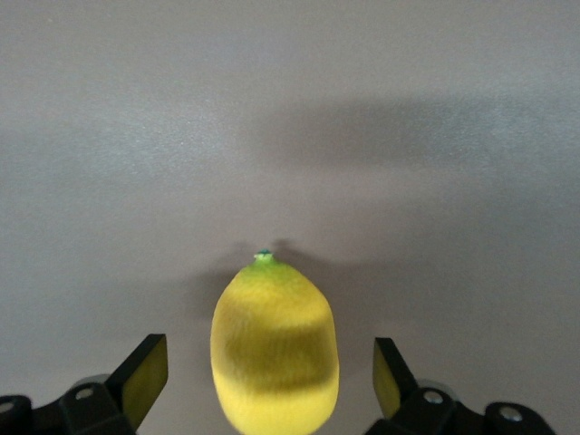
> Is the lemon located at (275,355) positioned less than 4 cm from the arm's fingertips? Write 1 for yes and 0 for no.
1
